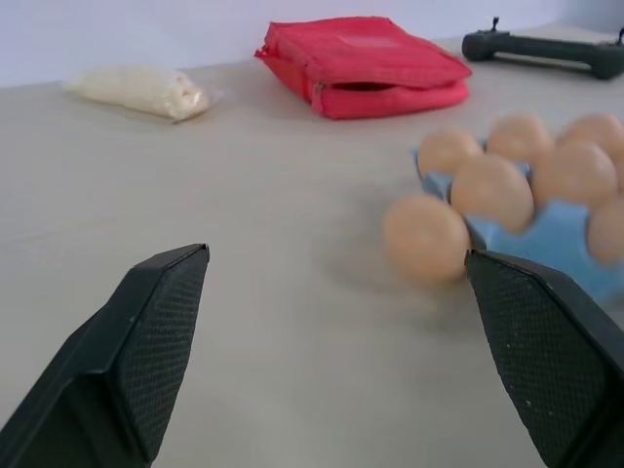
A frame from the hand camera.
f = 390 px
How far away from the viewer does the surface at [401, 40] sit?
Roughly 48.7 centimeters.
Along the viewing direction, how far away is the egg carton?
It's 17.6 centimeters away.
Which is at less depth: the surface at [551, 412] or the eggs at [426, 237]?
The surface at [551, 412] is nearer.
